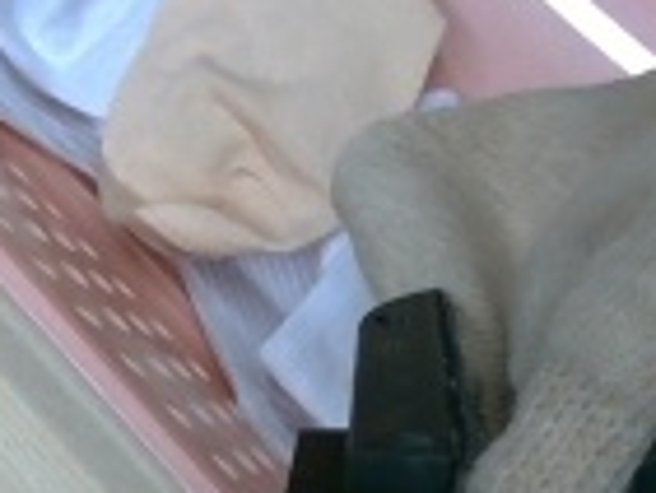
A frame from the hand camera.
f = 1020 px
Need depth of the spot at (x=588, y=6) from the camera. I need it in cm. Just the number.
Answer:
29.2
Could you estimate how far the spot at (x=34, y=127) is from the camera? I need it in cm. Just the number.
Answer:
30.4
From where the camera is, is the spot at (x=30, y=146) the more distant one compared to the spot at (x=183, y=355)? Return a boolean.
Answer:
True
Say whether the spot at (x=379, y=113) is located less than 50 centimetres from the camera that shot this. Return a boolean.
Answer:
True
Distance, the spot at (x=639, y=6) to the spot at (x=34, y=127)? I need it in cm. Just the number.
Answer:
17.9
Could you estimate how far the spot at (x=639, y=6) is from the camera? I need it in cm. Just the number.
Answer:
29.0
